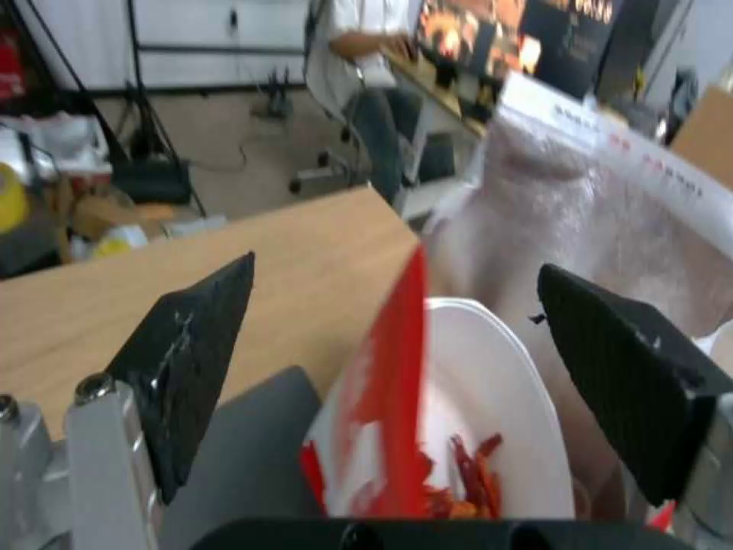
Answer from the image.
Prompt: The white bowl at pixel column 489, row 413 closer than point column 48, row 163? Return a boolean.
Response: true

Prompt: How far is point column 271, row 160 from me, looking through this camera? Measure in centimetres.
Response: roughly 248.8 cm

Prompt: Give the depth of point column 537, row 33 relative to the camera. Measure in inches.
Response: roughly 47.2 in

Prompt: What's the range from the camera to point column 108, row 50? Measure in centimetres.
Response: roughly 224.4 cm

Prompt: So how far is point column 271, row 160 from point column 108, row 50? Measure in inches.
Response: roughly 42.3 in

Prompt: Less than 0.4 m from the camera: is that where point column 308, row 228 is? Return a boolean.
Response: false

